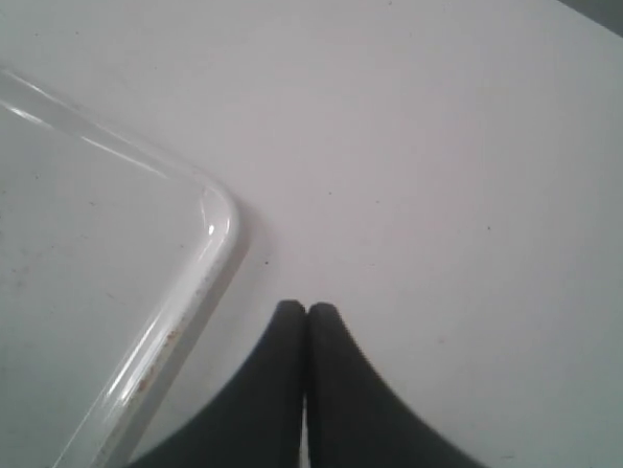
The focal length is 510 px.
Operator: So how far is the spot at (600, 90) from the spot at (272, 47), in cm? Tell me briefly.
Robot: The real-world distance between the spot at (600, 90) and the spot at (272, 47) is approximately 24.2cm.
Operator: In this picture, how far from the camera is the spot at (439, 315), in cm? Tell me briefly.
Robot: The spot at (439, 315) is at a depth of 28.6cm.
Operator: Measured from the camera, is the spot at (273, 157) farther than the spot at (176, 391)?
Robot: Yes
